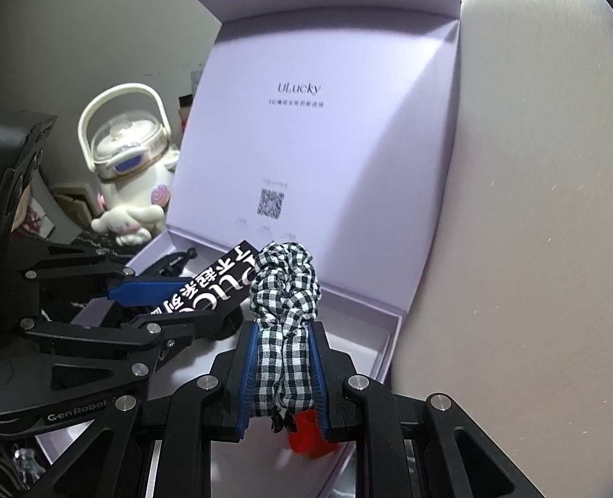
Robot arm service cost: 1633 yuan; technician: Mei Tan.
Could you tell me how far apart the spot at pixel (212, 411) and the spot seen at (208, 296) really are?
0.085 meters
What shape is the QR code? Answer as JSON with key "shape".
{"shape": "square"}
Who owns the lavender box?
Can't tell from the photo.
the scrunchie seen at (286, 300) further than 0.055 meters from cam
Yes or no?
yes
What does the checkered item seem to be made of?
Fabric
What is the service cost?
The service cost is 1633 yuan.
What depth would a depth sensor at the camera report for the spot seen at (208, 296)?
0.143 meters
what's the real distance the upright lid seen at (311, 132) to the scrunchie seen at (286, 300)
0.119 meters
